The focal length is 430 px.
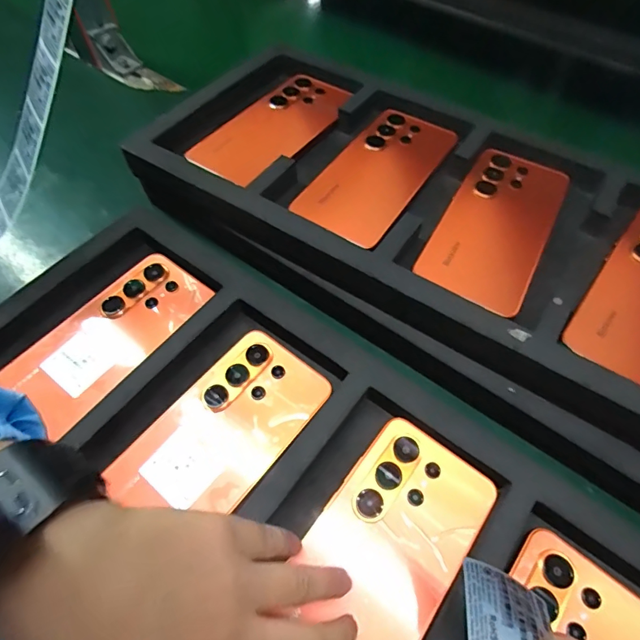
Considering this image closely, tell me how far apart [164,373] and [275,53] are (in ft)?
1.145

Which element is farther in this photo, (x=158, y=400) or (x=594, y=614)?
(x=158, y=400)

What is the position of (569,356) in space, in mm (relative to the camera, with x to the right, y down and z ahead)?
(151, 22, 260)

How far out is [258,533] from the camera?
0.208 m

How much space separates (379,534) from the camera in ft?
0.817

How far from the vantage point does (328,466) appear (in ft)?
0.915

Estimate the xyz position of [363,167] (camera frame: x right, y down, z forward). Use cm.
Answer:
(3.8, -13.2, 37.3)

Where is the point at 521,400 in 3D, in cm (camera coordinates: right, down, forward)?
(13.0, 5.2, 27.7)

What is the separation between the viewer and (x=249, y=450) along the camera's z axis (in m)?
0.275

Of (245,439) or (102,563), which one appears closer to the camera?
(102,563)

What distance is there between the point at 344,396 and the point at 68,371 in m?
0.200

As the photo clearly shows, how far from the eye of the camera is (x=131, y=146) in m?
0.365

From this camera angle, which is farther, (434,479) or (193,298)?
(193,298)

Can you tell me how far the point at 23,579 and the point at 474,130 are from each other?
42.0cm

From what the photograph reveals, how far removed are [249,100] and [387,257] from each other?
0.243 m

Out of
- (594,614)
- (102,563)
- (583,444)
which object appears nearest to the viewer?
(102,563)

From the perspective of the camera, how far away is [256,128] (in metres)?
0.400

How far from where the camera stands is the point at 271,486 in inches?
10.06

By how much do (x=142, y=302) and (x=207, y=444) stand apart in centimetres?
12.7

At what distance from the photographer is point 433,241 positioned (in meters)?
0.323

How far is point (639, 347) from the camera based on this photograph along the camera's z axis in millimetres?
278

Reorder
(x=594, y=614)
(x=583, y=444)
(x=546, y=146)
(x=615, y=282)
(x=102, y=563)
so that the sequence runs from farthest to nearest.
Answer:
1. (x=546, y=146)
2. (x=615, y=282)
3. (x=583, y=444)
4. (x=594, y=614)
5. (x=102, y=563)

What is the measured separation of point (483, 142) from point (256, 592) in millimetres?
374
